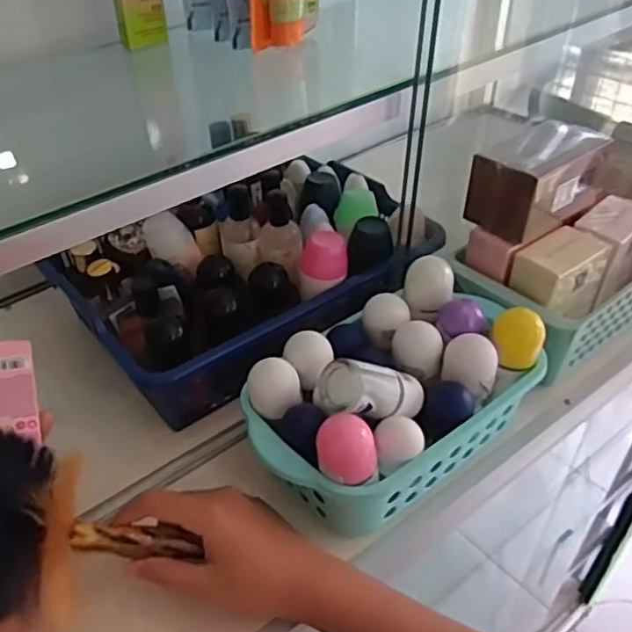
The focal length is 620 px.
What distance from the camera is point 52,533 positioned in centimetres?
37.8

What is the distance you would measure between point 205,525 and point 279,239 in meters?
0.285

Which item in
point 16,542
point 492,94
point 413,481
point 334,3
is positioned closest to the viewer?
point 16,542

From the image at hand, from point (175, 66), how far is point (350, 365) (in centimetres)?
39.3

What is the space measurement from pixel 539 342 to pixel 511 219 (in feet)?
0.374

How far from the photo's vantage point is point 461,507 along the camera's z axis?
61.65 inches

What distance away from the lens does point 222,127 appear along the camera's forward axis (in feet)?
2.178

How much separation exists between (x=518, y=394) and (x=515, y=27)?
1.377 meters

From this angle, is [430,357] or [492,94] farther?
[492,94]

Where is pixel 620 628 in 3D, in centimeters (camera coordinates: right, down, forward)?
(63.7, 66.1, 137.5)

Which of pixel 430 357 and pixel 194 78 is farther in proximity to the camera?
pixel 194 78

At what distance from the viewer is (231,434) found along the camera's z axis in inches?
20.15

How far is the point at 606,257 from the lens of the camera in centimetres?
55.6

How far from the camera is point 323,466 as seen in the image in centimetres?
41.4

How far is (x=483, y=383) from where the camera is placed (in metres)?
0.477

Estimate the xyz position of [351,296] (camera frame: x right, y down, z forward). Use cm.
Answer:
(3.3, -1.8, 61.9)

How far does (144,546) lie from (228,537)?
0.192 feet

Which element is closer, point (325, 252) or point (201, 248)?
point (325, 252)

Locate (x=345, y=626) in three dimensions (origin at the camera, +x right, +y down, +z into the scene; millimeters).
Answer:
(18, 199, 400)

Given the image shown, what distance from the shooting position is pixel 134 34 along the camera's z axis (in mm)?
567

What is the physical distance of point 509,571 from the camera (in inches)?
59.02

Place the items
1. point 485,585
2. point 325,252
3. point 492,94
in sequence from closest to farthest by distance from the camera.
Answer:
point 325,252 → point 492,94 → point 485,585

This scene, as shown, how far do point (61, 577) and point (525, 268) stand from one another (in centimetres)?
42.9
